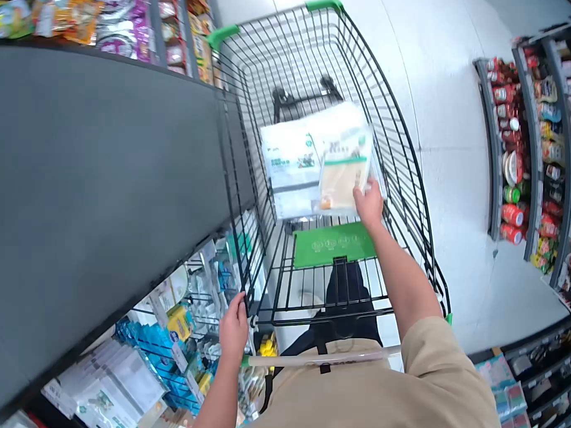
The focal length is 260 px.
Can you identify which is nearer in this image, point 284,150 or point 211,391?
point 211,391

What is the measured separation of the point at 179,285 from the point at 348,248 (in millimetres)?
538

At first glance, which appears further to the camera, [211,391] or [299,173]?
[299,173]

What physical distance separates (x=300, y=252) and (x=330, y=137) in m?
0.388

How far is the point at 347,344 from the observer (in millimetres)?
554

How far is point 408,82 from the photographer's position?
3.710ft

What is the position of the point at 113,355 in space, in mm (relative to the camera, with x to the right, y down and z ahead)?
(-453, 387, 497)

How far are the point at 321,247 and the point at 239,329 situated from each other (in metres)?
0.323

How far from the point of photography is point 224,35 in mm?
529

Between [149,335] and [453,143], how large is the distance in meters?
1.682

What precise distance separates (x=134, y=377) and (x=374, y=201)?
766mm

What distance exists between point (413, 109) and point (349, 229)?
88.2 cm

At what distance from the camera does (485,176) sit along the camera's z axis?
121.3 centimetres

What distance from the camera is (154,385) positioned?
54.3 cm

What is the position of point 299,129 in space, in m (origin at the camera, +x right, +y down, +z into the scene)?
(0.054, -0.285, 0.838)

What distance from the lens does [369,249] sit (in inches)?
26.33

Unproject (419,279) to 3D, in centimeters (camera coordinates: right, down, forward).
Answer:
(23.0, 10.7, 38.1)

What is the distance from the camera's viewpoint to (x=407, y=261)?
0.427 metres

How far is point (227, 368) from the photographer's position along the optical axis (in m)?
0.485

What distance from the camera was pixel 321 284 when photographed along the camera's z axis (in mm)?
1203
